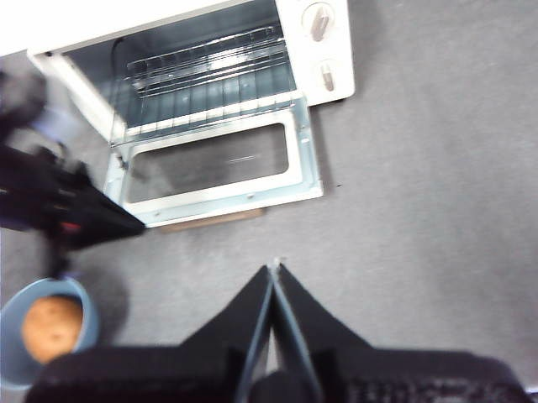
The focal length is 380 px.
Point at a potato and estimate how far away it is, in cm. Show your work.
Location: (51, 327)
Edges: (21, 329), (80, 329)
Span in the image = 80 - 21 = 59 px
Real span ~ 6.6 cm
Depth = focal length * real span / span in the image = 380 * 6.6 / 59 = 42.5 cm
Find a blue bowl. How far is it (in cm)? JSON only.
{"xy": [19, 368], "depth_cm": 41.0}
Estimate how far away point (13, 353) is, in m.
0.42
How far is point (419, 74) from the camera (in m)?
0.55
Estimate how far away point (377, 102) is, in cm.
54.3
